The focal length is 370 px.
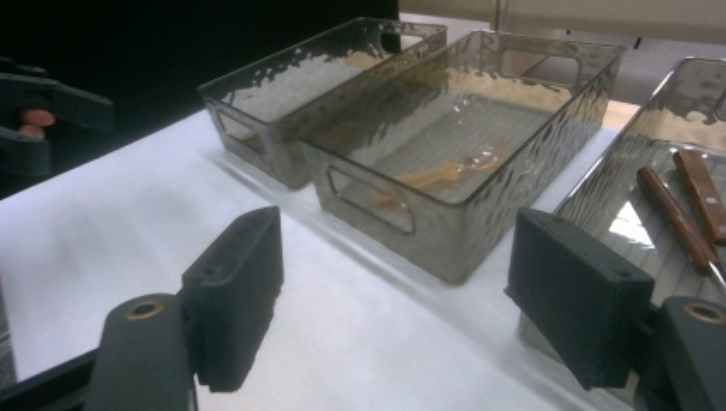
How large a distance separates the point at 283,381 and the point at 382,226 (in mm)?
121

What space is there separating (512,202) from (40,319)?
1.229 feet

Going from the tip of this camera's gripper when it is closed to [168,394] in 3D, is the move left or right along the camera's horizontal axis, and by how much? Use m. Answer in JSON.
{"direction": "left", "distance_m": 0.032}

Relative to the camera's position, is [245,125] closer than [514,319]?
No

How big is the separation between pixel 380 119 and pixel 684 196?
0.834ft

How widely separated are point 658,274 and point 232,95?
427 millimetres

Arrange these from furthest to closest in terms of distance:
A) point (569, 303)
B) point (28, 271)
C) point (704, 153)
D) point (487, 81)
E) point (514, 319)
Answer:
point (487, 81) > point (28, 271) > point (704, 153) > point (514, 319) > point (569, 303)

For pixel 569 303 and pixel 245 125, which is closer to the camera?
pixel 569 303

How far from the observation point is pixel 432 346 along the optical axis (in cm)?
22.8

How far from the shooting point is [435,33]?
431 millimetres

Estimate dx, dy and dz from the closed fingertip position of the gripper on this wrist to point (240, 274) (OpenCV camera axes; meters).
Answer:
(-0.031, 0.006, -0.045)

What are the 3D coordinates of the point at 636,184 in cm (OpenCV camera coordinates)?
(22.5, -1.8, 30.4)

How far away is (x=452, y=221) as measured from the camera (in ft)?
0.707

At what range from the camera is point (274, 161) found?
356mm

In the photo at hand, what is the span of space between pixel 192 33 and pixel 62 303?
467mm

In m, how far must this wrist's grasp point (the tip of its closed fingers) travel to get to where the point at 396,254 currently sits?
0.177

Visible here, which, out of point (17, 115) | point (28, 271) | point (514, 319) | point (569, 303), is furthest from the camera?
point (28, 271)

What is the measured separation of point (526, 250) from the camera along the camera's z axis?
3.58 inches

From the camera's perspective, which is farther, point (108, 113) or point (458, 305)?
point (108, 113)

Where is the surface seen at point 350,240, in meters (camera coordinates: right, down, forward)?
(-0.010, 0.029, 0.306)

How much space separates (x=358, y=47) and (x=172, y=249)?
0.384m

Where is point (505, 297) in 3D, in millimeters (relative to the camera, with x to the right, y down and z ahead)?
(95, 61, 246)

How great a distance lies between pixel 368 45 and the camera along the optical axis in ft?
1.811

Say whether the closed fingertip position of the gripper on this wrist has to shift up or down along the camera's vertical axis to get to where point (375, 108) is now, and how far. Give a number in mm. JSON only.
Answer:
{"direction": "up", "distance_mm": 97}

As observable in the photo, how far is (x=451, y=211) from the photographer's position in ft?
0.690

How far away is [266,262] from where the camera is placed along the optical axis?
82 millimetres

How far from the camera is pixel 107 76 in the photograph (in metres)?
0.559
